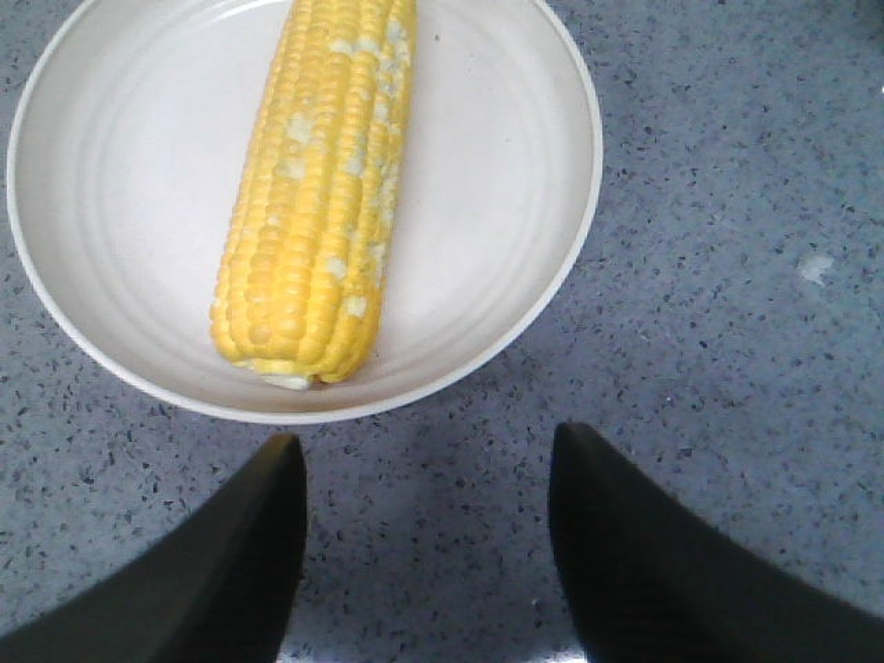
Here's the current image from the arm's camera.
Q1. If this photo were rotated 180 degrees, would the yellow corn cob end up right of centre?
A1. yes

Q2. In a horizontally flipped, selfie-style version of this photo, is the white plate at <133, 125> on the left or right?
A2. right

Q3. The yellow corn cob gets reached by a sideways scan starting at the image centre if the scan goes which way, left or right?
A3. left

